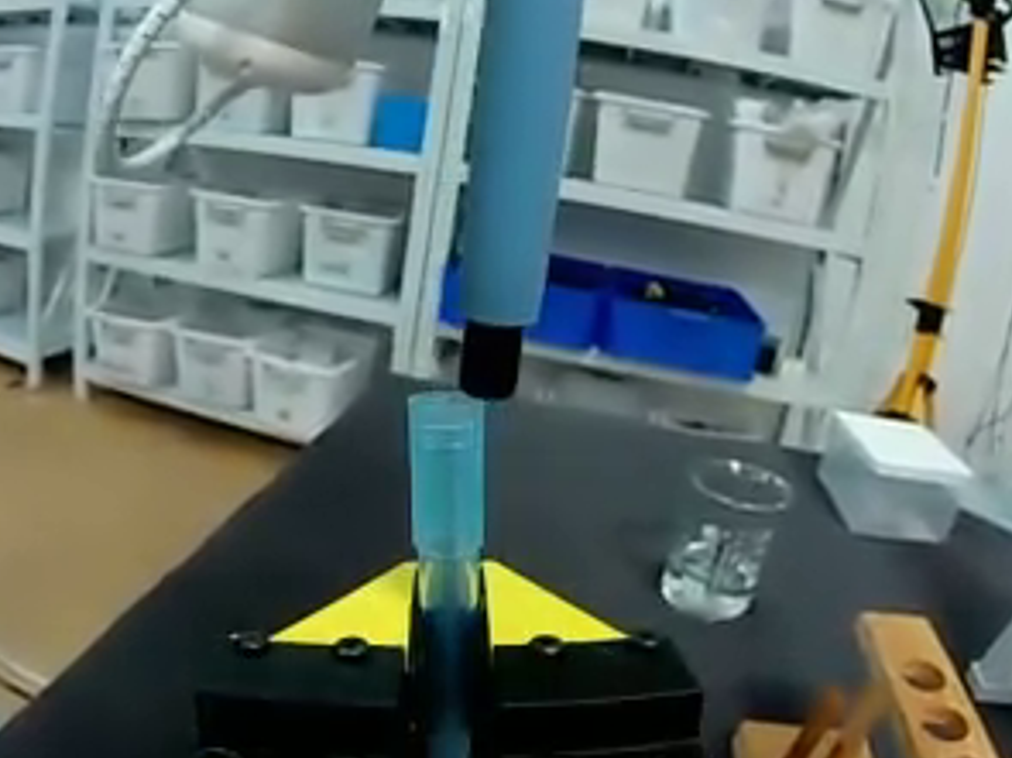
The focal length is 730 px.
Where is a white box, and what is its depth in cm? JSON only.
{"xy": [650, 138], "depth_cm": 175.5}
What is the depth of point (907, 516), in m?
0.491
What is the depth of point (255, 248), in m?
2.042
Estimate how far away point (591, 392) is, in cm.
215.6
